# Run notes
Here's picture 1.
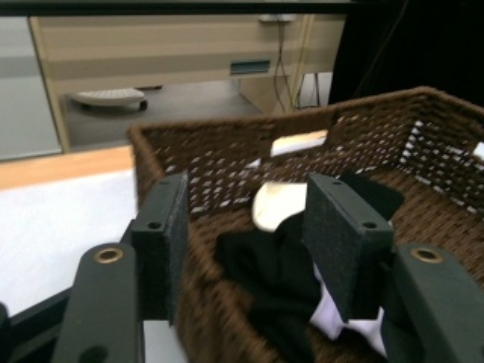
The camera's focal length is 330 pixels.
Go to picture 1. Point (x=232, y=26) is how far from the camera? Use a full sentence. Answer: The estimated depth of point (x=232, y=26) from the camera is 1.430 m.
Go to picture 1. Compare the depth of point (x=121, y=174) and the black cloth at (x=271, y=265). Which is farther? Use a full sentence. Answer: Between the black cloth at (x=271, y=265) and point (x=121, y=174), the one that lies farther from the camera is point (x=121, y=174).
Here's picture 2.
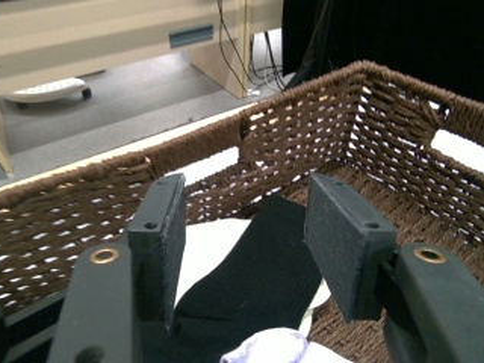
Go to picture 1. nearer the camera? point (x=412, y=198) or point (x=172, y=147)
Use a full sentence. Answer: Of point (x=172, y=147) and point (x=412, y=198), the one nearer the lens is point (x=172, y=147).
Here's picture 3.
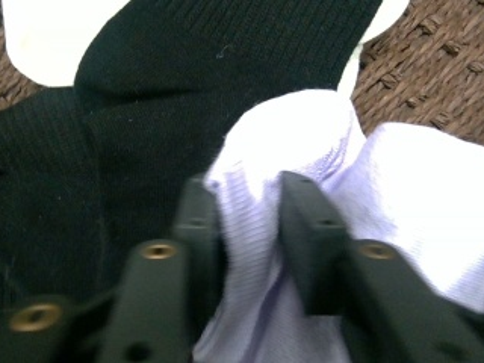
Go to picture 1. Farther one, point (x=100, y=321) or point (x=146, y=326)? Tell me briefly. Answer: For point (x=100, y=321) versus point (x=146, y=326), the deeper object is point (x=146, y=326).
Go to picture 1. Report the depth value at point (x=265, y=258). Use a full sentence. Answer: From where the picture was taken, point (x=265, y=258) is about 0.284 m away.
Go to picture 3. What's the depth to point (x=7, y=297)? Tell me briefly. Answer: Point (x=7, y=297) has a depth from the camera of 0.090 m.
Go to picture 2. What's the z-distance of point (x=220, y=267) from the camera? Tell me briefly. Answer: Measured from the camera, point (x=220, y=267) is 0.250 m away.
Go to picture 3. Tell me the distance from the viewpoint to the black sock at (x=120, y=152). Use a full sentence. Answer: From where the picture was taken, the black sock at (x=120, y=152) is about 0.095 m away.
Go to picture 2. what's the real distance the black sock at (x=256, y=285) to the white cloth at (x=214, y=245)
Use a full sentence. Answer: Taking depth into account, the black sock at (x=256, y=285) and the white cloth at (x=214, y=245) are 0.050 m apart.
